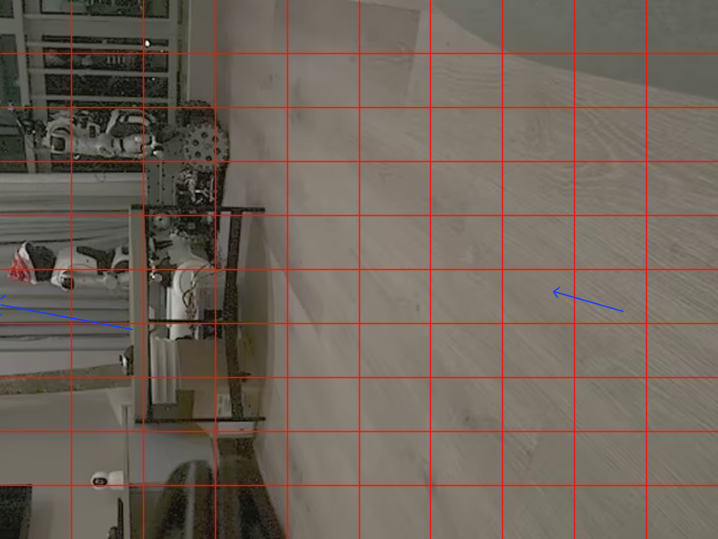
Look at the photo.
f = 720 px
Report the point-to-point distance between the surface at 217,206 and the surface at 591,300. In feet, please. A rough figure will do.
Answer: 10 ft
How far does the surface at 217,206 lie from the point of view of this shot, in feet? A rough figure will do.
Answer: 12 ft
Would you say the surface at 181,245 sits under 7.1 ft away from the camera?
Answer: nope
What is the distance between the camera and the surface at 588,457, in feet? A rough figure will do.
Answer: 3 ft
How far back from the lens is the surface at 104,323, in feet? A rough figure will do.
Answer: 13 ft
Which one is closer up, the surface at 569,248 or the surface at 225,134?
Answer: the surface at 569,248
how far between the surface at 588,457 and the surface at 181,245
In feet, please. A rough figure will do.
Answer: 10 ft
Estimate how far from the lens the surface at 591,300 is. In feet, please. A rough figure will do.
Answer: 3 ft
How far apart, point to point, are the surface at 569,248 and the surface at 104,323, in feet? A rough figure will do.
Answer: 11 ft
